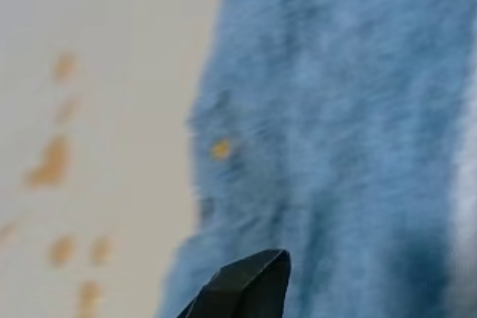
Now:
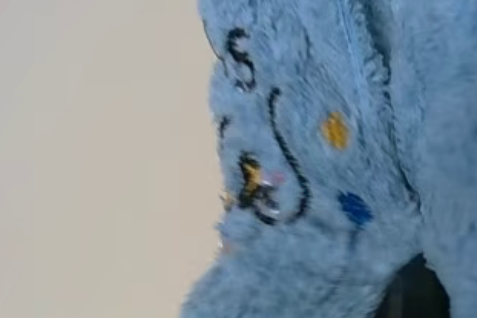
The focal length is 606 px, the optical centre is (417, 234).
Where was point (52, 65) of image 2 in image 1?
[92, 98]
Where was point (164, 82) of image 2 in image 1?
[143, 98]
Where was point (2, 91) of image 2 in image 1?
[70, 122]
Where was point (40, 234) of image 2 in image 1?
[82, 220]
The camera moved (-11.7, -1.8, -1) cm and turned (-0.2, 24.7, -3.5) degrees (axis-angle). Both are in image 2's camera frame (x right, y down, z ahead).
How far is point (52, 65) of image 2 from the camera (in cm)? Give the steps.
Same point in image 1: (92, 98)
Lens distortion: too large to triangulate
Estimated depth ≈ 18.7 cm
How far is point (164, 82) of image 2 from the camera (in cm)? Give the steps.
Same point in image 1: (143, 98)
Lens distortion: small
With the camera's turn undone = (143, 98) rotated by (0.2, -24.7, 3.5) degrees = (-266, 10)
Parallax in x = -266 - 164 = -430 px
Pixels from centre = -266 - 417 = -683 px
Depth = (focal length × move right - pixels from centre × move ahead) / parallax = (606 × (-11.7) - (-683) × (-1)) / (-430) = (-7090.2 - 683) / (-430) = -7773.2 / (-430) = 18.1 cm
